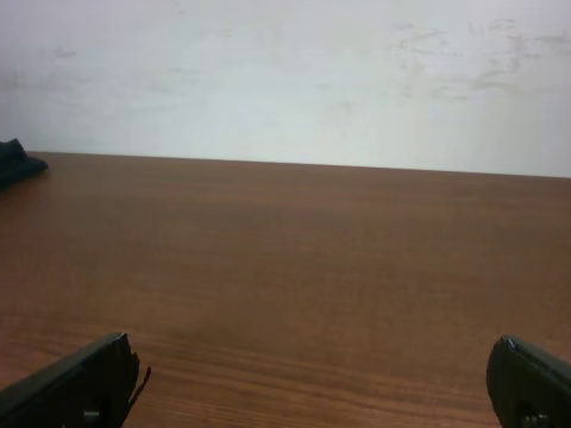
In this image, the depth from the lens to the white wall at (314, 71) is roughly 55.8 centimeters.
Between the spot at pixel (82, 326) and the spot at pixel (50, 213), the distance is 24.8 centimeters.
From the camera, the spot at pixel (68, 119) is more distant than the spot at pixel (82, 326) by 35.4 centimeters.
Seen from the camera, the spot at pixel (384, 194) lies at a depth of 52.5 centimeters.
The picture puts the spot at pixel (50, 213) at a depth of 52.7 centimeters.
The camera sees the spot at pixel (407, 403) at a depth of 25.7 centimeters.
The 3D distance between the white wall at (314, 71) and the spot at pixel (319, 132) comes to 9.1 centimeters.
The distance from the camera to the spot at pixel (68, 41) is 62.5 centimeters.
